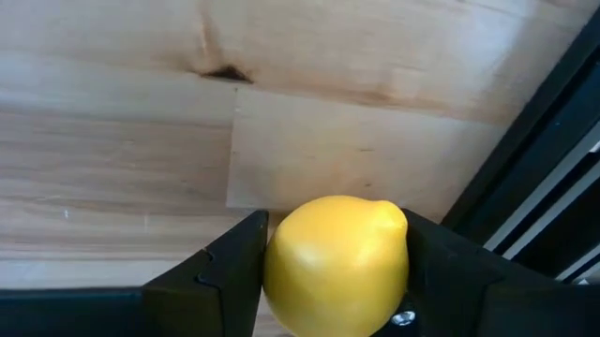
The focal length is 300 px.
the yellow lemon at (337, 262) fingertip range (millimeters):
32
